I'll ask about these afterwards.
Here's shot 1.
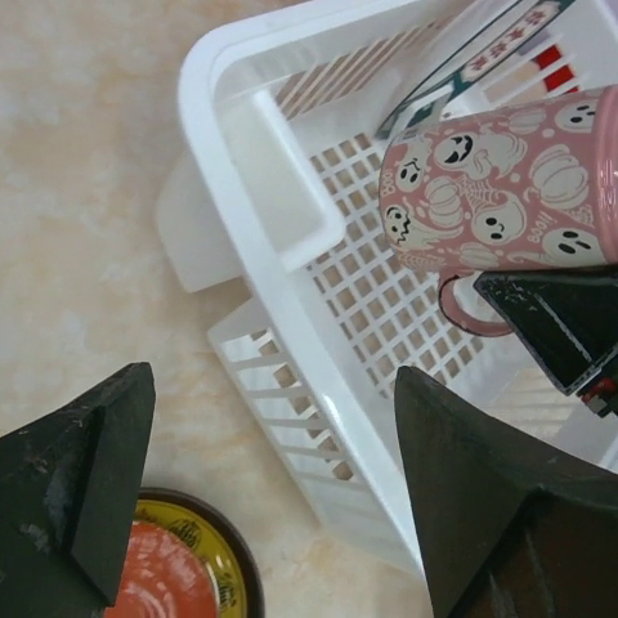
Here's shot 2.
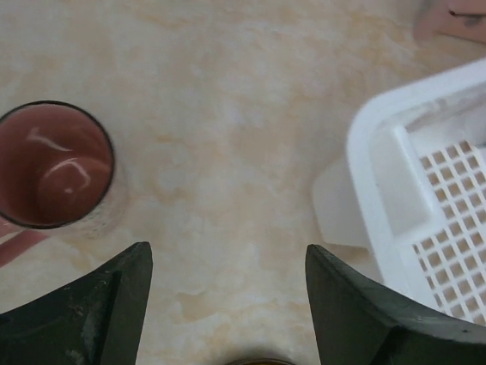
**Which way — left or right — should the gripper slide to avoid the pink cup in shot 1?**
Left

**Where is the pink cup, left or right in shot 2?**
Left

